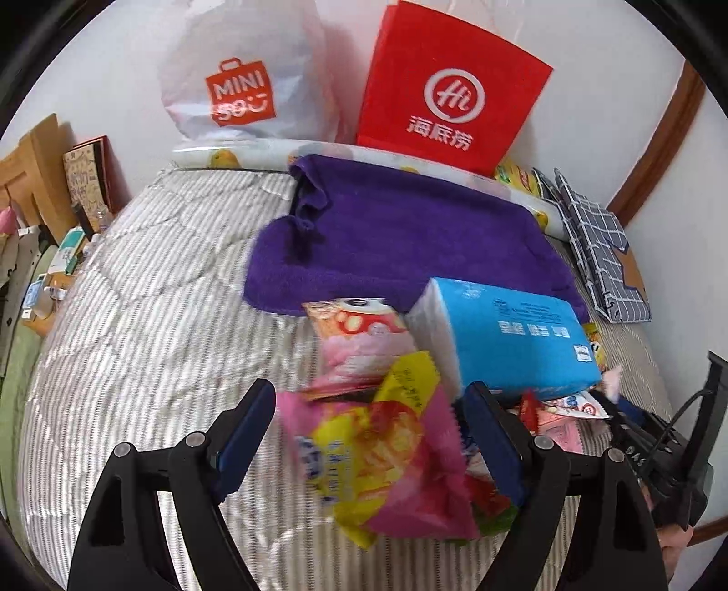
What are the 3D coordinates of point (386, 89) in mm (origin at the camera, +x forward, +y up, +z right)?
(288, 294, 23)

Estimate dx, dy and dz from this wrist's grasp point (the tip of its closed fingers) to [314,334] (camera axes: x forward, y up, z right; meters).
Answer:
(0.074, 0.016, -0.041)

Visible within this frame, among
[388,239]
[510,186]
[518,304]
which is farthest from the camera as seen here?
[510,186]

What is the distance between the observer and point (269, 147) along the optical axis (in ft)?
0.971

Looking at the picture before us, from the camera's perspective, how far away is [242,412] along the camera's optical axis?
0.272 feet

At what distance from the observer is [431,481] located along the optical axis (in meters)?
0.107

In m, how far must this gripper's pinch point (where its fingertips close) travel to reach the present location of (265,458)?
0.084

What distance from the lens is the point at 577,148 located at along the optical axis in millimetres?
413

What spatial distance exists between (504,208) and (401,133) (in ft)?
0.620

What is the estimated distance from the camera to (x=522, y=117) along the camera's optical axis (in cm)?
29.3

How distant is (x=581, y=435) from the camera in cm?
19.7

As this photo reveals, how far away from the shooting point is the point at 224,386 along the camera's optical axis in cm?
16.3

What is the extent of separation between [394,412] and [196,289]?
18.5 centimetres

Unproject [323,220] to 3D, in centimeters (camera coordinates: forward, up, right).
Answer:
(27.9, 9.3, -4.9)

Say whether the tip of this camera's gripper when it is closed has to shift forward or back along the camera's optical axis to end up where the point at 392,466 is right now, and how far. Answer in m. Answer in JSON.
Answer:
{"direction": "back", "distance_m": 0.020}

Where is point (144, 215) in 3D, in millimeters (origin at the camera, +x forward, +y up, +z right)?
(234, 110, -264)

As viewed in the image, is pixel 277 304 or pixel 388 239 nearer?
pixel 277 304

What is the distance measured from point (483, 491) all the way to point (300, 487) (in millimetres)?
102

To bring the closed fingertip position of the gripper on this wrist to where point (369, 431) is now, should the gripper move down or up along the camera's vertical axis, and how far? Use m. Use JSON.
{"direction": "down", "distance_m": 0.020}

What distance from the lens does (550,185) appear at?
0.435m

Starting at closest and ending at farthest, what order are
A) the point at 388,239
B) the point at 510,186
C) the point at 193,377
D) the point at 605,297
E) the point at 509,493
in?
the point at 509,493 < the point at 193,377 < the point at 388,239 < the point at 605,297 < the point at 510,186

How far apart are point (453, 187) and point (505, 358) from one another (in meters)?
0.280

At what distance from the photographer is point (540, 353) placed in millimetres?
166

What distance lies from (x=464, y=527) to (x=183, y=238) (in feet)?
1.043

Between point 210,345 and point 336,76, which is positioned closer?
point 210,345

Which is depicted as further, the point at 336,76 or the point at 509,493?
the point at 336,76

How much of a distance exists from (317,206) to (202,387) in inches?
8.22
